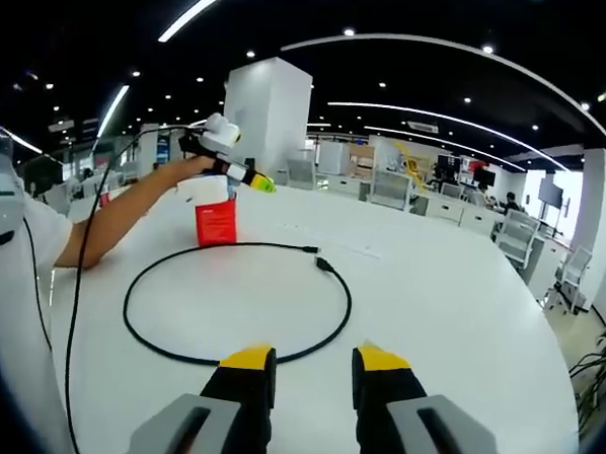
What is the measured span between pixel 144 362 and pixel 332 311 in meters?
0.236

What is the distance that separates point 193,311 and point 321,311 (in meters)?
0.167

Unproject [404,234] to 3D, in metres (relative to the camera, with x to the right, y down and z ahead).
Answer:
(0.305, 0.019, 0.594)

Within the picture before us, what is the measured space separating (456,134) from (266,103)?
525.8 centimetres

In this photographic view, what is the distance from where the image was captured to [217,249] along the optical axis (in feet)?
1.307

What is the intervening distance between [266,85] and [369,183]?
2051mm

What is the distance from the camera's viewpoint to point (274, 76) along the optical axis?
250.9 centimetres

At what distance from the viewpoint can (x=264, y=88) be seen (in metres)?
2.612

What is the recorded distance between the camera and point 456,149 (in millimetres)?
4833

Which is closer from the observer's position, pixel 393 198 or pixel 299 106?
pixel 393 198

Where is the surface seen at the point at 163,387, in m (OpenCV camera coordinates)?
(-0.129, 0.141, 0.121)

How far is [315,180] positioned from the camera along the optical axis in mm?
2565

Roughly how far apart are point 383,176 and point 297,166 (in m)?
1.077

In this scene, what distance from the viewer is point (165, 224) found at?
20.22 inches

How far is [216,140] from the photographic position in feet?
1.217

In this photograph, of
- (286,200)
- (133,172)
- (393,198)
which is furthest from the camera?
(133,172)

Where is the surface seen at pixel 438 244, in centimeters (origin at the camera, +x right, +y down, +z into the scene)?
(39.8, 4.6, 54.1)

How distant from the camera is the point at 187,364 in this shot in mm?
156

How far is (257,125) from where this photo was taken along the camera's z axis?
2801 millimetres

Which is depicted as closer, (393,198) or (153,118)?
(393,198)

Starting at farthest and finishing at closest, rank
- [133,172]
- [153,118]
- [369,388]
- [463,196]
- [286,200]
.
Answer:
[133,172] → [153,118] → [463,196] → [286,200] → [369,388]

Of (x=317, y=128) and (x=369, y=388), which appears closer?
(x=369, y=388)

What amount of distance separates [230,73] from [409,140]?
481.0cm
